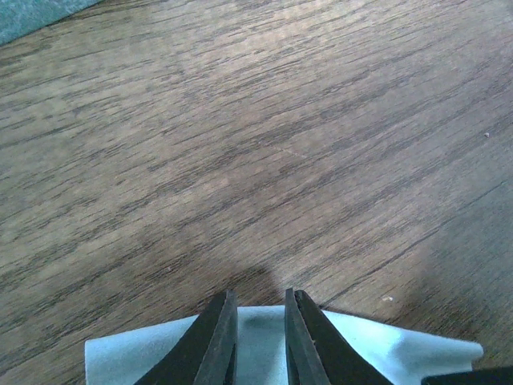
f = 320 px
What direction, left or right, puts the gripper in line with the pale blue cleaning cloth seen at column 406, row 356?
The answer is right.
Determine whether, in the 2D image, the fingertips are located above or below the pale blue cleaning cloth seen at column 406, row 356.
In the 2D image, the fingertips are above the pale blue cleaning cloth seen at column 406, row 356.
